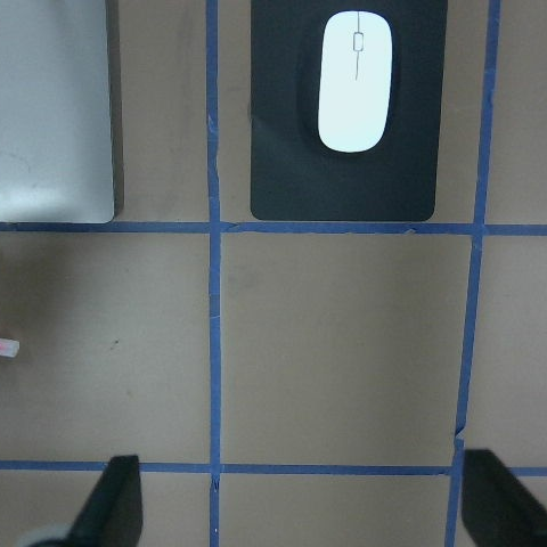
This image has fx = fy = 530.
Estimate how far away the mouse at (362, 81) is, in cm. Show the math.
True size ~ 5.8 cm
Edge pixels: (321, 79), (390, 84)
Size in pixels = sqrt((390 - 321)**2 + (84 - 79)**2) = 69 px
Distance from the camera = focal length * true size / size in pixels = 530 * 5.8 / 69 = 44.6 cm
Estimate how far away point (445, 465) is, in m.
0.52
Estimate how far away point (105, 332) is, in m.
0.50
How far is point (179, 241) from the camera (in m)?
0.48
